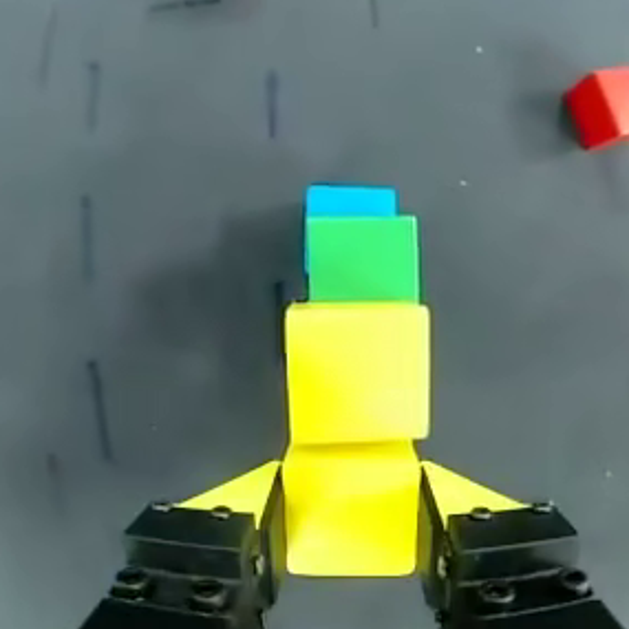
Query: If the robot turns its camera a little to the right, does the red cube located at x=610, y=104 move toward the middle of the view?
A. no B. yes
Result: B. yes
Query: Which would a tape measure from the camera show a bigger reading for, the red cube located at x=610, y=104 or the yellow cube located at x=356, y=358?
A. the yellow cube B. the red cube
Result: B. the red cube
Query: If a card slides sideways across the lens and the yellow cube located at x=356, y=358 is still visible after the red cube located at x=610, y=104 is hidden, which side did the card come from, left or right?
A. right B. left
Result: A. right
